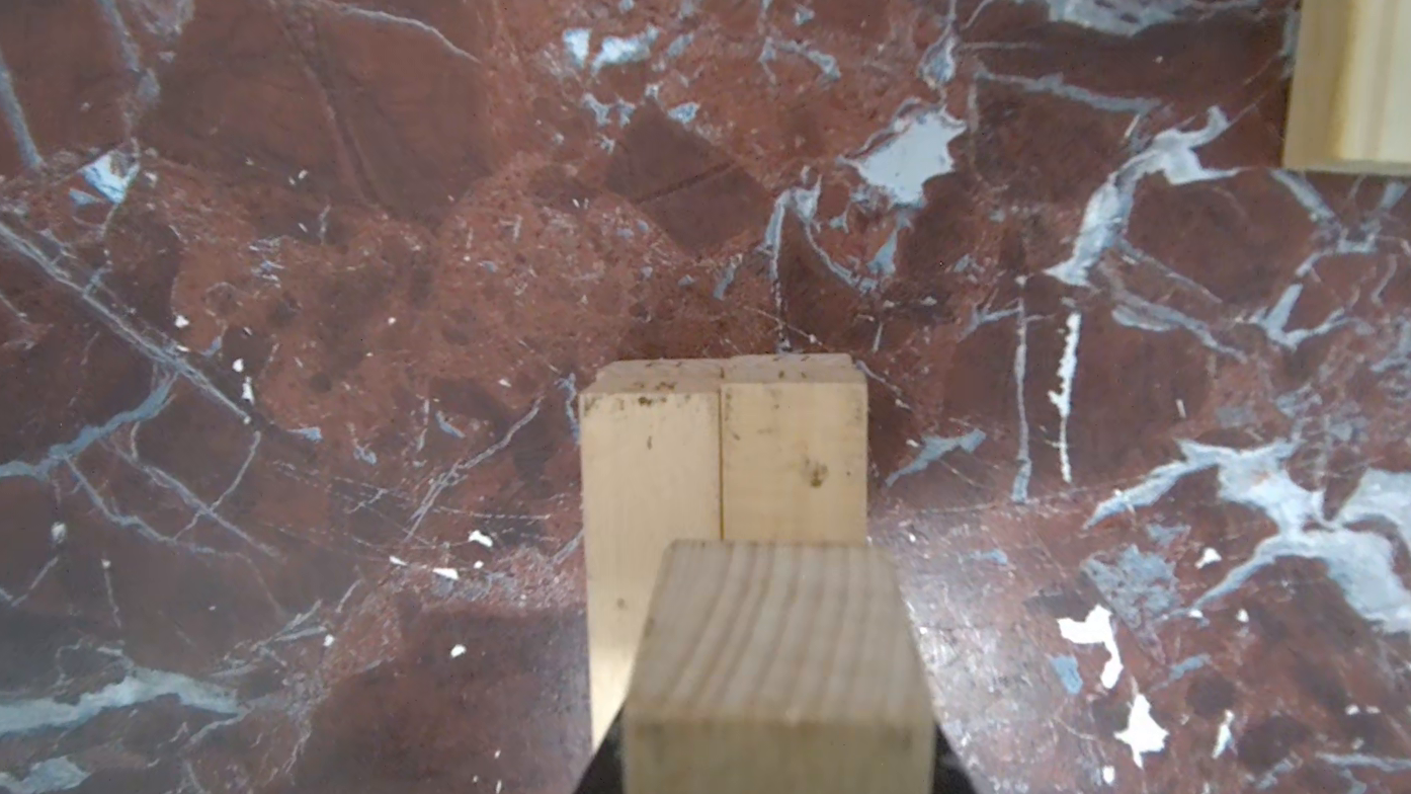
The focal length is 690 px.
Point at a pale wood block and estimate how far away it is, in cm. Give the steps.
Position in the image: (780, 701)
Endpoints: (623, 738), (933, 738)
Size in the image = 933 - 623 = 310 px
Actual size ~ 2.9 cm
Distance = focal length * actual size / size in the image = 690 * 2.9 / 310 = 6.5 cm
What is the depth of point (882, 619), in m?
0.074
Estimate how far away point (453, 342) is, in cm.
14.9
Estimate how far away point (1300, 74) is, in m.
0.130
